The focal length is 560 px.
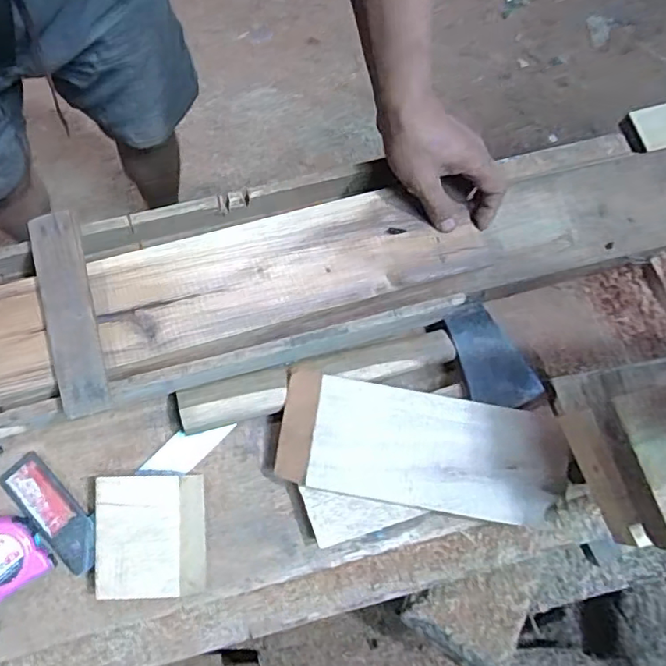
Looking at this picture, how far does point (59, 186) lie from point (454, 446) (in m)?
1.069

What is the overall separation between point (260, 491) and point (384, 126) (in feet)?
1.232

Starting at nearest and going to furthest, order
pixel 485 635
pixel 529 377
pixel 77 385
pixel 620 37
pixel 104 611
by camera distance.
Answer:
pixel 77 385, pixel 104 611, pixel 529 377, pixel 485 635, pixel 620 37

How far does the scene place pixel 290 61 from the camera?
1474mm

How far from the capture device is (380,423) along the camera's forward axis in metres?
0.556

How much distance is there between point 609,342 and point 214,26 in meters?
1.286

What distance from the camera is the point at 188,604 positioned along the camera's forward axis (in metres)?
0.535

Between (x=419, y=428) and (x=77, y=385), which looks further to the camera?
(x=419, y=428)

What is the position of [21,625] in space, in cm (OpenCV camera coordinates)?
(-29.3, 27.6, 48.9)

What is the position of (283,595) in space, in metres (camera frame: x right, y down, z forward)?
(-0.056, 0.258, 0.574)

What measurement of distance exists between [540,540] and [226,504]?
32.7 cm

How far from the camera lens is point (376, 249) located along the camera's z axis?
21.56 inches

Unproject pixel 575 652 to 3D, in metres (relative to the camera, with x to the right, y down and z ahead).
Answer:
(0.361, 0.501, 1.035)

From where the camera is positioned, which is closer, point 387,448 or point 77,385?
point 77,385

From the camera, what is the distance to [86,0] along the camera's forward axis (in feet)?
1.580

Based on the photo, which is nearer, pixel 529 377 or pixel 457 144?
pixel 457 144

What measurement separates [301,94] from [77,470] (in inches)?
47.42

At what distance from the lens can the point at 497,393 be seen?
2.020ft

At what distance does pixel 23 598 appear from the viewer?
0.493 m

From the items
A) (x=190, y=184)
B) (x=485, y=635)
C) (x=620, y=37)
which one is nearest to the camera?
(x=485, y=635)

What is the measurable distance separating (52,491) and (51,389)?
0.117 meters

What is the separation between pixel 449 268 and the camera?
566 millimetres

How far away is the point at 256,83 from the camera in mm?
1422
